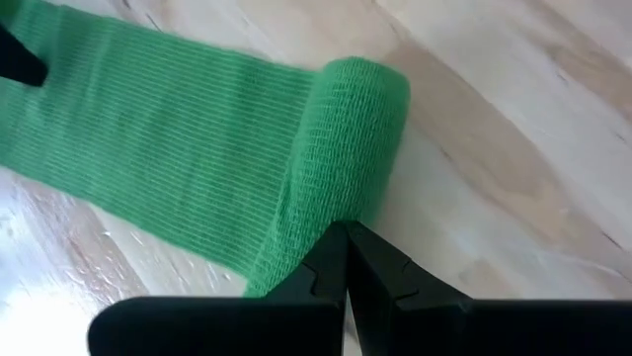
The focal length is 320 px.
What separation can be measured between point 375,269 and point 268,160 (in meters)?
0.09

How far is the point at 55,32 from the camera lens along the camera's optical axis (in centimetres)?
18.5

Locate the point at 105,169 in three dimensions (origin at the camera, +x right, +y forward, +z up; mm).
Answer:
(-115, 171, 6)

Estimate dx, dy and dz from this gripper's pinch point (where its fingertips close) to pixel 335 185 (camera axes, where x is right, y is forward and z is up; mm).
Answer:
(-4, 3, 18)

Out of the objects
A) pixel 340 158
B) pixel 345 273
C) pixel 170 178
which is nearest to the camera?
pixel 345 273

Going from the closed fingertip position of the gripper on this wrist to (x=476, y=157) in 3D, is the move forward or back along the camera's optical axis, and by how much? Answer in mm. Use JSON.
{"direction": "forward", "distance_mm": 21}

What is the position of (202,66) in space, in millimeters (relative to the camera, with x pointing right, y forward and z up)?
(-59, 162, 58)

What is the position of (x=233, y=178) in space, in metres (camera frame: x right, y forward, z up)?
(-0.041, 0.154, 0.001)

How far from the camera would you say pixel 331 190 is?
0.368 ft

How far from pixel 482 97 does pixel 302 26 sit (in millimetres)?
87

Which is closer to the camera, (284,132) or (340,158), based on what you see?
(340,158)

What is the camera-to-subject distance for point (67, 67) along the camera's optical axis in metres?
0.18

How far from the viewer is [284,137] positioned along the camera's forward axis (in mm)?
150

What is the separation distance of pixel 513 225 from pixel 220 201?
12.8 cm

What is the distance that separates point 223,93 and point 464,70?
0.11 m

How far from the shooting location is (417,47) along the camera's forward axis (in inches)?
5.45

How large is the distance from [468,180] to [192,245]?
130mm

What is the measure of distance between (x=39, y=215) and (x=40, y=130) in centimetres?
4.9

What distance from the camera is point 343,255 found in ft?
0.25

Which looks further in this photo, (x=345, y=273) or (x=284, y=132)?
(x=284, y=132)

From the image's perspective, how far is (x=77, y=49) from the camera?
0.594 feet

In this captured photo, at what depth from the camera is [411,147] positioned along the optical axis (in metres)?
0.14

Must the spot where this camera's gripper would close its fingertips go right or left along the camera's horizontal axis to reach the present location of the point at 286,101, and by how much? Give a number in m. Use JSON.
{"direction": "left", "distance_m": 0.025}

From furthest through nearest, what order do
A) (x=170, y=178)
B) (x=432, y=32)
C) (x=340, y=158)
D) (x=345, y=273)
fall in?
(x=170, y=178) → (x=432, y=32) → (x=340, y=158) → (x=345, y=273)

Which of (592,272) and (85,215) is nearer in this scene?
(592,272)

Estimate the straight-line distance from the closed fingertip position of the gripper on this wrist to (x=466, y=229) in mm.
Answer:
54

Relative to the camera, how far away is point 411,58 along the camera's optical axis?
0.14 metres
